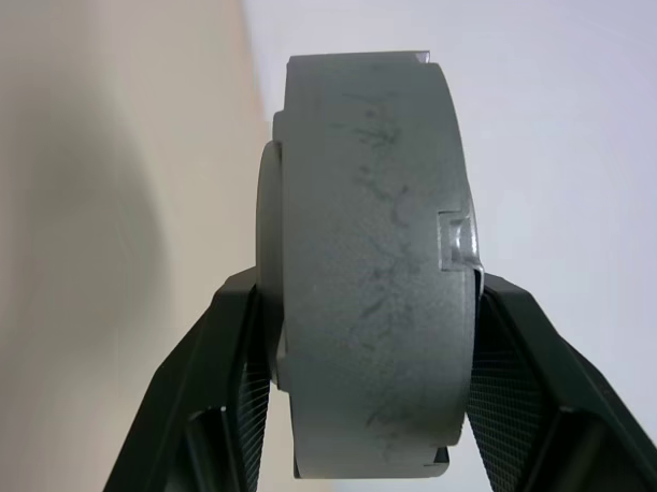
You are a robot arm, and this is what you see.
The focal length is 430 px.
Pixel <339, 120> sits 0.077 m from the camera.
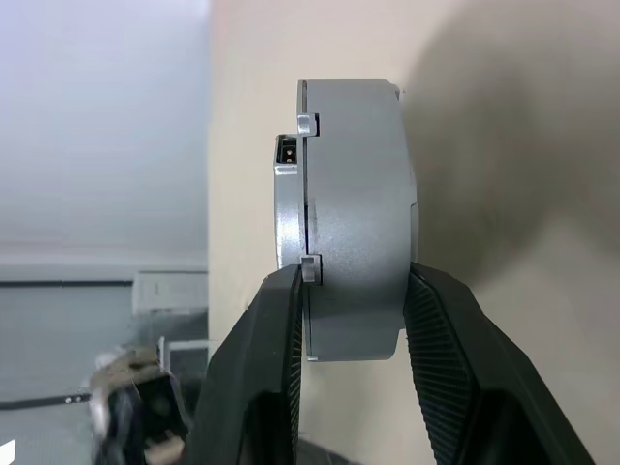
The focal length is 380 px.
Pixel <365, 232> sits 0.088 m from the camera.
